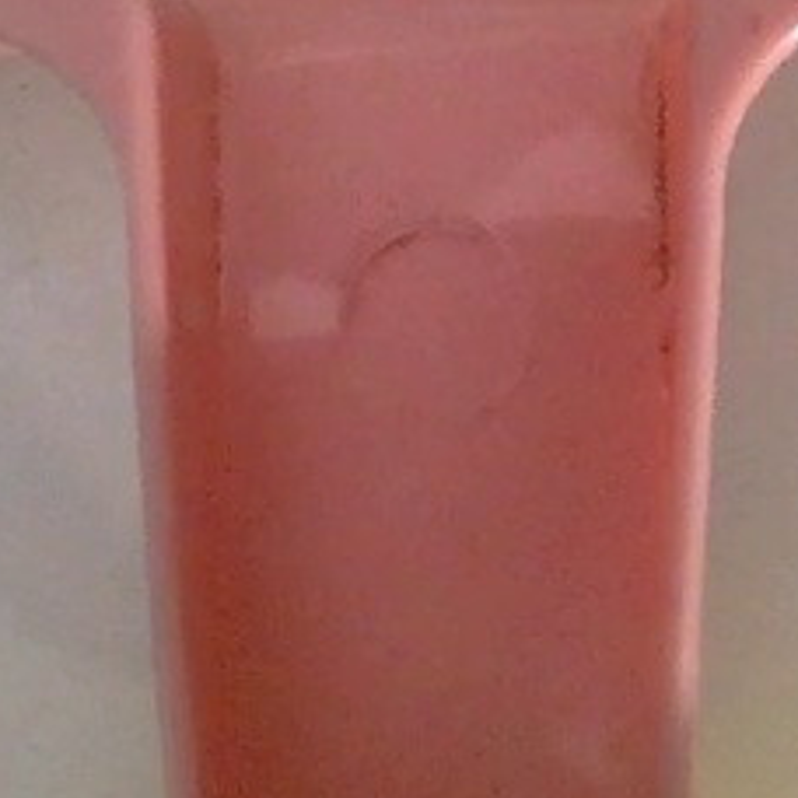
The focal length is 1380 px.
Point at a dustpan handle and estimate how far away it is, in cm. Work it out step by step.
Pixel: (425, 257)
Opposite edges: (166, 654), (694, 626)
Apparent size = sqrt((694 - 166)^2 + (654 - 626)^2) = 529 px
True size ≈ 2.6 cm
Depth = focal length * true size / apparent size = 1380 * 2.6 / 529 = 6.8 cm
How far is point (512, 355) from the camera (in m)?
0.070
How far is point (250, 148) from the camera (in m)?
0.070
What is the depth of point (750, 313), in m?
0.093
